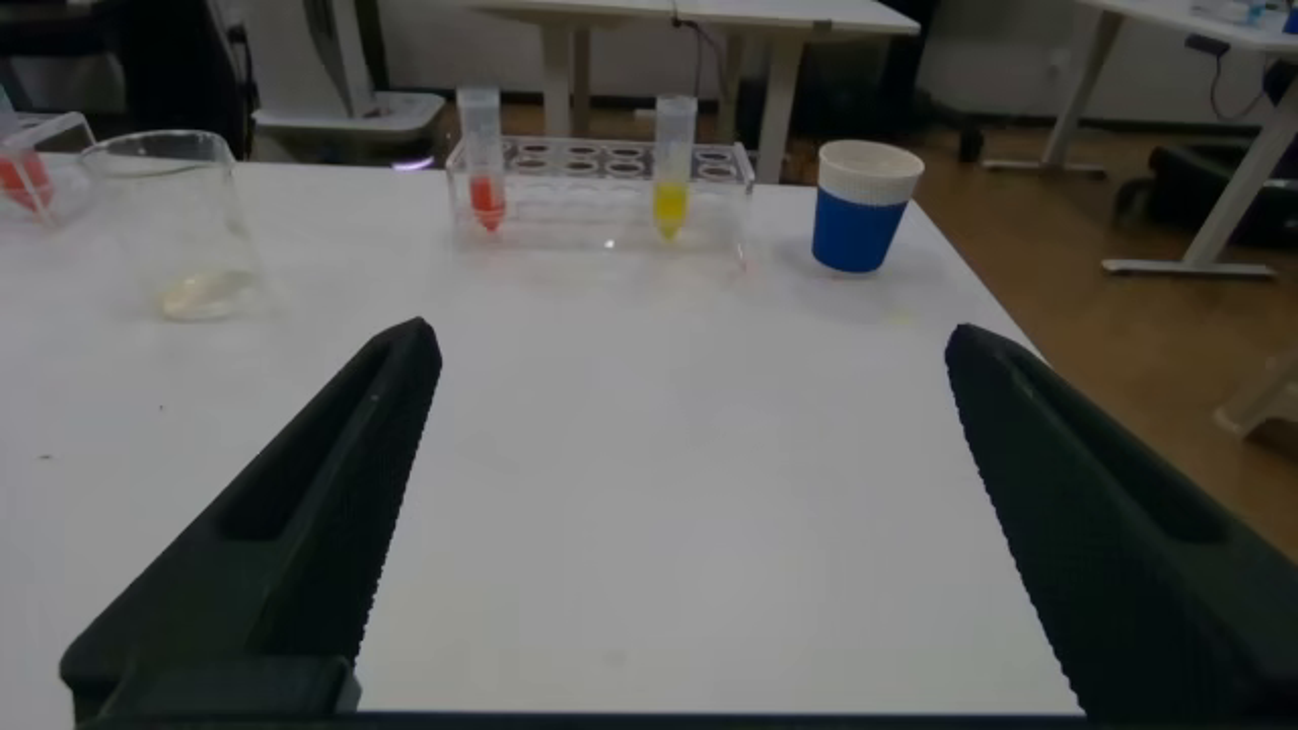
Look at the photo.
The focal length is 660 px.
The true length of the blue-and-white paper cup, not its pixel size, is 4 inches.
